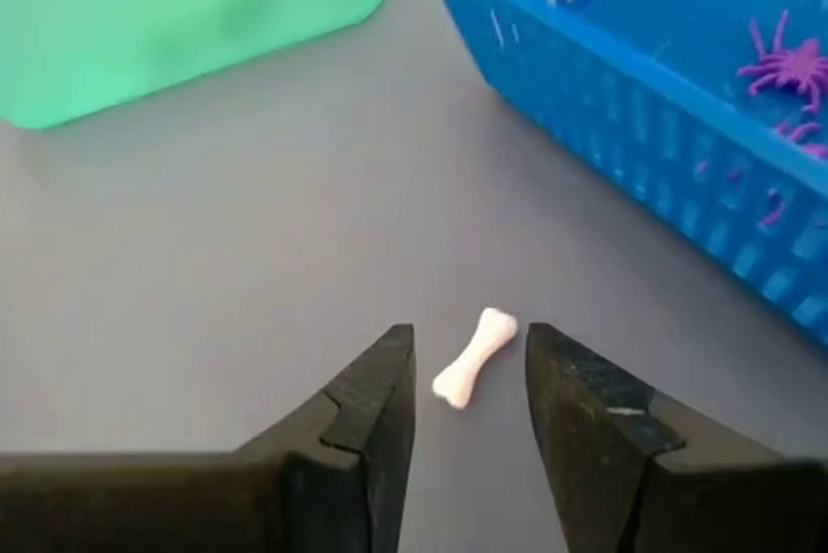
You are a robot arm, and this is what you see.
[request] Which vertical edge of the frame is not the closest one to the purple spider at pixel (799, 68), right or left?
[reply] Left.
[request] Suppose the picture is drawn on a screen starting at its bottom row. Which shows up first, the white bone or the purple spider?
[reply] The white bone.
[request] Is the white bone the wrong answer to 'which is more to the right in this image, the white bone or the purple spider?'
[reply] Yes.
